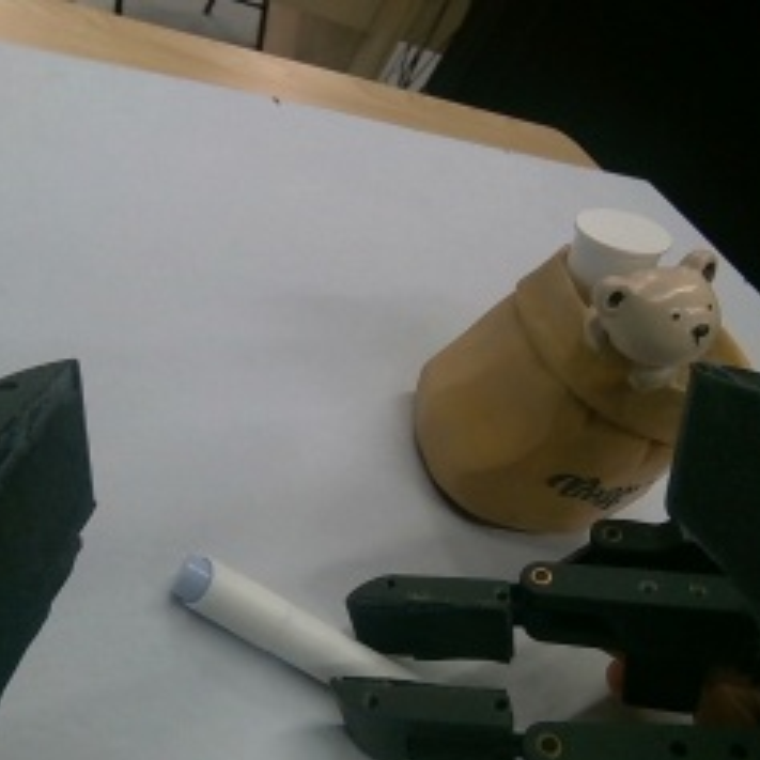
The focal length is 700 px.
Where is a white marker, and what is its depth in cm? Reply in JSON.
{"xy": [216, 588], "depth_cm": 16.3}
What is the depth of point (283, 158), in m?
0.341
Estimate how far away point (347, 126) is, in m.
0.399
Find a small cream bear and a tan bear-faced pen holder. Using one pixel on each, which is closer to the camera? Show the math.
Small cream bear: at (655, 303), depth ≈ 17.0 cm
Tan bear-faced pen holder: at (546, 431), depth ≈ 20.3 cm
Compare the depths: 17.0 < 20.3
Closer to the camera: small cream bear
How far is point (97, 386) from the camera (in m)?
0.200
